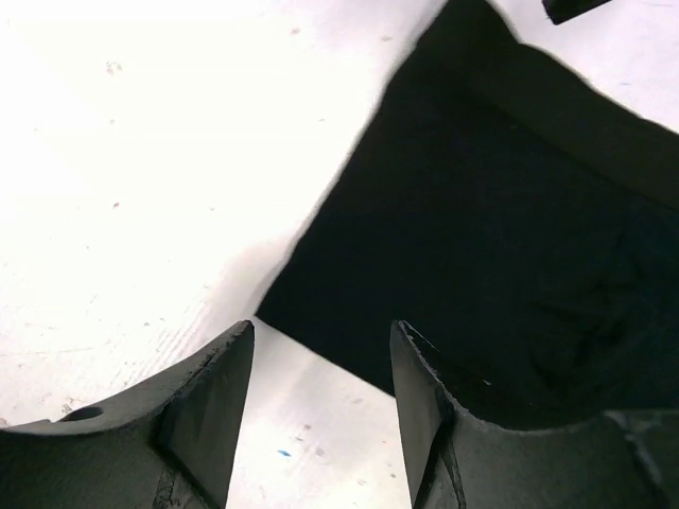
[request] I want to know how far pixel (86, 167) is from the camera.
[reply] 0.197 meters
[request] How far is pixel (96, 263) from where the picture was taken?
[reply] 0.200 meters
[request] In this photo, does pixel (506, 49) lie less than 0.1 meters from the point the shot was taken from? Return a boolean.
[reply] False
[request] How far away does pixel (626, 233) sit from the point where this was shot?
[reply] 0.253 meters
